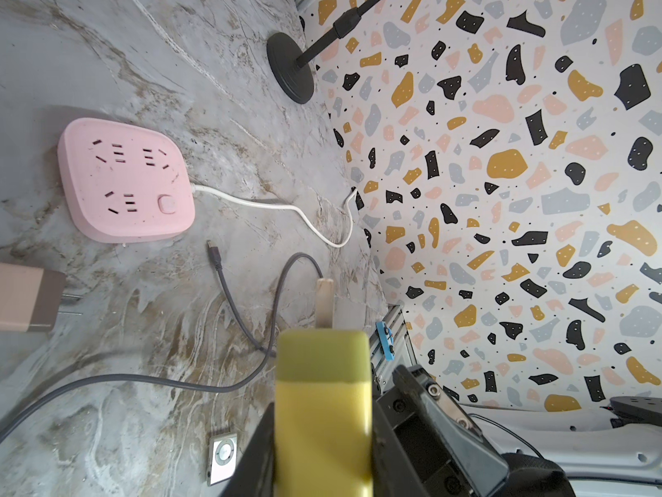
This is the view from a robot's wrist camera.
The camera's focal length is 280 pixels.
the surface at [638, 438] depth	25.5 cm
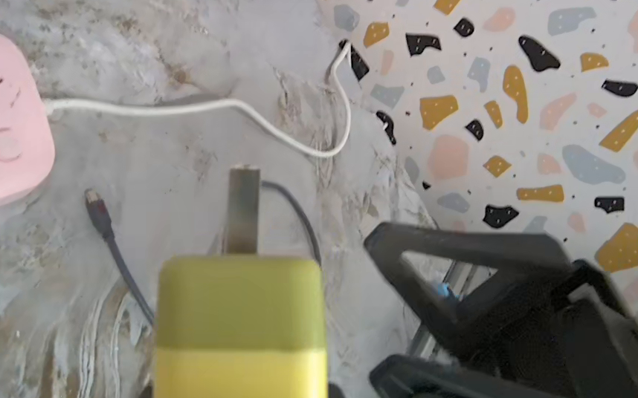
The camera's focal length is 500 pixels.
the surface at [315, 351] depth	7.9 cm
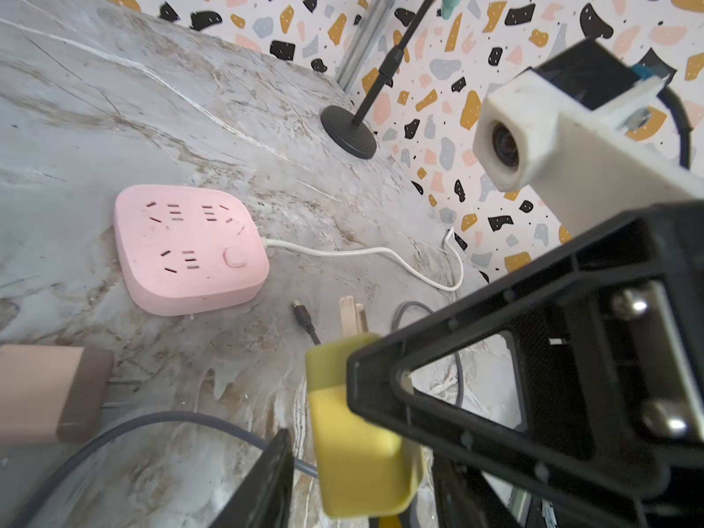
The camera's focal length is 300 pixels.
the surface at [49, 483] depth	14.5 cm
